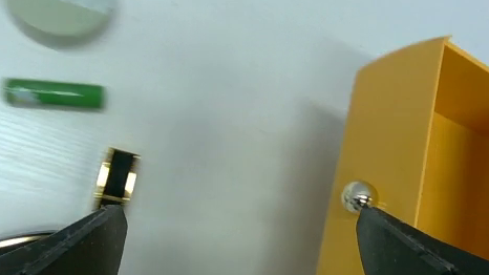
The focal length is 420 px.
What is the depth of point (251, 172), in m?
0.383
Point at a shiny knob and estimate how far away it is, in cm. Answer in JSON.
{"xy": [358, 195], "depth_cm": 26.4}
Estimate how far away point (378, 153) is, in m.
0.274
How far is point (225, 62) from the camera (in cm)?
37.9
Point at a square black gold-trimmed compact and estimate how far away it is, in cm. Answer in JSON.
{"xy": [118, 174], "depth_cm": 31.0}
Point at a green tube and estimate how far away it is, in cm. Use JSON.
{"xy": [22, 92], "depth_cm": 28.9}
